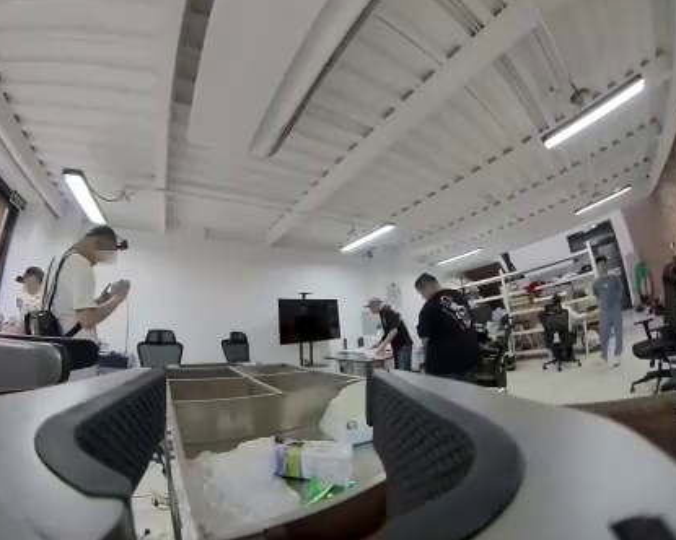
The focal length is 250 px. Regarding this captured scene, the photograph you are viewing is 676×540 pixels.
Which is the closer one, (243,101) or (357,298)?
(243,101)

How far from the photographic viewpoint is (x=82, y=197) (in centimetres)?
156.4

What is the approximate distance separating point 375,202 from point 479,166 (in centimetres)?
159.3

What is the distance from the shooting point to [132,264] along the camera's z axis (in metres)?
3.027

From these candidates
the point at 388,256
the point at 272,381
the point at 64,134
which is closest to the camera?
the point at 272,381

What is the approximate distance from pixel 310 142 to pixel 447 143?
1.593 m

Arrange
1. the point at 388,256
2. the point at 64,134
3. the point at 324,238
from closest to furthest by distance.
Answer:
1. the point at 64,134
2. the point at 324,238
3. the point at 388,256

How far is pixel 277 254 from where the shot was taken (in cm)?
475.1

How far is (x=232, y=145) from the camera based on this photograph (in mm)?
1676

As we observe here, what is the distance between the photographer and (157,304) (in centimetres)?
319.4

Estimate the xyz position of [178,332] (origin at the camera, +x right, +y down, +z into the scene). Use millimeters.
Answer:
(-2463, 1065, 3333)

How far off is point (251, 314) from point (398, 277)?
4.099m

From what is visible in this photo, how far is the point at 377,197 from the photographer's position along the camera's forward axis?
3713mm

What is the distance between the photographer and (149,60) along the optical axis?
0.994m

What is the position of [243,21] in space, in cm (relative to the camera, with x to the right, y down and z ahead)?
(-38.1, -121.3, 79.7)

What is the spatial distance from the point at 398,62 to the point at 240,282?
152.78 inches

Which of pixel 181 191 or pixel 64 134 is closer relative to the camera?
pixel 64 134

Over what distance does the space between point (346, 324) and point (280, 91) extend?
15.560ft

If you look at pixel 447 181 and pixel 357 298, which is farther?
pixel 357 298

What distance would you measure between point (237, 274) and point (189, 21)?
148.64 inches

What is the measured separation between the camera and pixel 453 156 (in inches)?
114.54

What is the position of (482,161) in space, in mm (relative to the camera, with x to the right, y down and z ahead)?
(2014, -1383, 3078)

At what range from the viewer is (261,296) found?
14.279ft
